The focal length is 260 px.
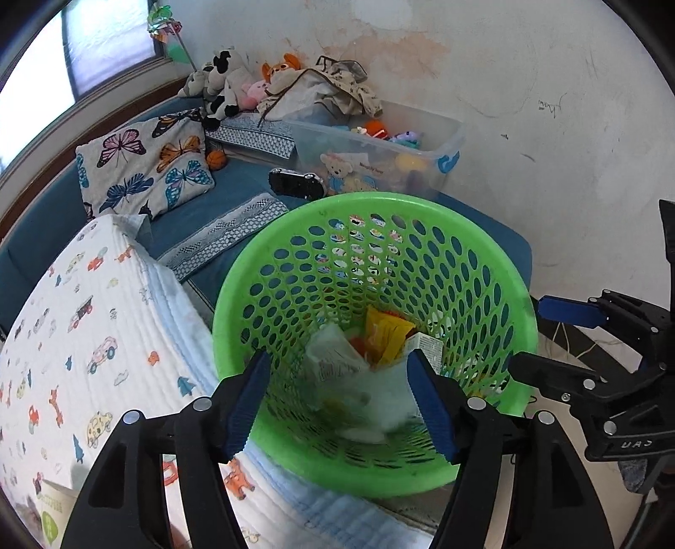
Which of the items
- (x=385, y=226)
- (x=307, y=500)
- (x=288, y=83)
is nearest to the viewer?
(x=307, y=500)

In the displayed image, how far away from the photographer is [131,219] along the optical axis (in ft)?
1.18

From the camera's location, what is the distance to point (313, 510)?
0.11 metres

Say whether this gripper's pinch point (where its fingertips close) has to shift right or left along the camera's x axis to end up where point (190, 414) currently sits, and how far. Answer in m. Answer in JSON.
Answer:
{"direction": "left", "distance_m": 0.046}

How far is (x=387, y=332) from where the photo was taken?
1.104 feet

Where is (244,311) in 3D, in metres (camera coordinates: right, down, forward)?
(-0.078, 0.021, 0.212)

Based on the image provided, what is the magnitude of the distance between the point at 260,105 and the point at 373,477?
103.9 cm

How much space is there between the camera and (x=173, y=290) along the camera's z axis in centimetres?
21.6

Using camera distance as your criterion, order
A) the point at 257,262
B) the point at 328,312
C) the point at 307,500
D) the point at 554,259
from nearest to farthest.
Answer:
the point at 307,500
the point at 257,262
the point at 328,312
the point at 554,259

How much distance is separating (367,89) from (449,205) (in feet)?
1.46

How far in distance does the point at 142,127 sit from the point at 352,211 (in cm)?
103.8

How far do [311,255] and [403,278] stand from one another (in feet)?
0.42

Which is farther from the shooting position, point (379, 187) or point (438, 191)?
point (438, 191)

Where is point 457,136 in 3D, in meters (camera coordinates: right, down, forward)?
(0.291, -0.363, 0.500)

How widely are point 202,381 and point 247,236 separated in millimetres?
566

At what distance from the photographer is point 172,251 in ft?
2.19

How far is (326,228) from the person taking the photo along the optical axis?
27.3cm

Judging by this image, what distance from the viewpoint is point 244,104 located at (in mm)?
795

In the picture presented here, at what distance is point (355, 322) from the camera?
1.312 feet

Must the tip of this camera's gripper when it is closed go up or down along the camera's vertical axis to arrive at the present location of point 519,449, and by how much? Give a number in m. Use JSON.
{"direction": "down", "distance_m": 0.018}

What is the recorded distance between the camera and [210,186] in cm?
83.5

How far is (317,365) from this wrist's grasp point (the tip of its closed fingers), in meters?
0.17

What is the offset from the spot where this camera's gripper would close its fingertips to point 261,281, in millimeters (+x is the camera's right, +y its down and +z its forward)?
(-70, -40, 106)

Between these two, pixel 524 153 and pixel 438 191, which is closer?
pixel 524 153

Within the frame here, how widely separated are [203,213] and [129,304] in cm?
66.1

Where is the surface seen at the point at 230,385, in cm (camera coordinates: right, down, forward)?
(-3.9, 3.6, 8.6)

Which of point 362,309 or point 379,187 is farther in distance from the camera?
point 379,187
